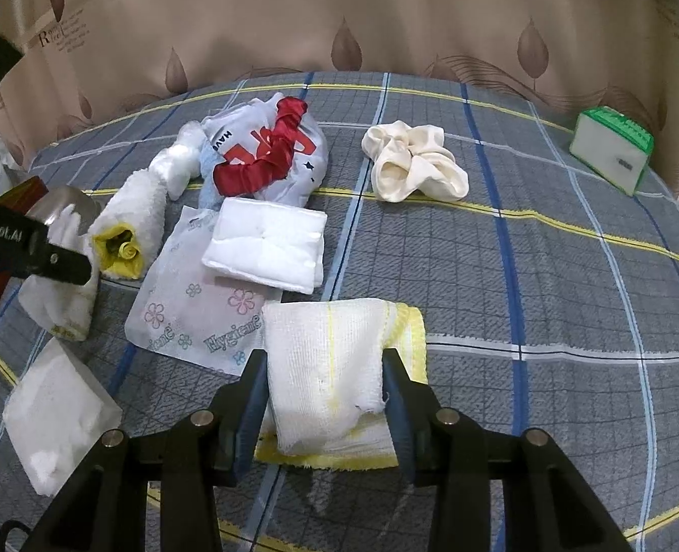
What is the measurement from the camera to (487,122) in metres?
0.298

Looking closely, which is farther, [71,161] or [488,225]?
[71,161]

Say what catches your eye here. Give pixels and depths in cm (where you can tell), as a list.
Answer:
- flowered plastic packet [205,320]: 14.8 cm
- white bag [308,150]: 22.3 cm
- beige curtain [276,2]

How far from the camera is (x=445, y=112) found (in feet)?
1.016

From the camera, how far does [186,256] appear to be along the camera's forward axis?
169 mm

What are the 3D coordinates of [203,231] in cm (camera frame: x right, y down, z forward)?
(-8.5, -2.8, 18.1)

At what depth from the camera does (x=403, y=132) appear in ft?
0.744

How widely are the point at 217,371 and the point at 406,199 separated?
16.7cm

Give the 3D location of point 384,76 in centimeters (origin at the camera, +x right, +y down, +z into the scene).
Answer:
(6.4, -27.0, 35.7)

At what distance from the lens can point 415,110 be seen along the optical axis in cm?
31.3

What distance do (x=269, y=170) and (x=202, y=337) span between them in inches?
3.94

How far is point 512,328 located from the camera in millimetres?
147

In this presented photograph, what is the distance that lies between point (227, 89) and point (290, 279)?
1.284 feet

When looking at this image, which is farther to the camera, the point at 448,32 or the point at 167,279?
the point at 448,32

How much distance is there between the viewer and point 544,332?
0.471 ft

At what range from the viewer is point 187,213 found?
0.190 m

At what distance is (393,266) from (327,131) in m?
0.182

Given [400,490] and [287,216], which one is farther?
[287,216]
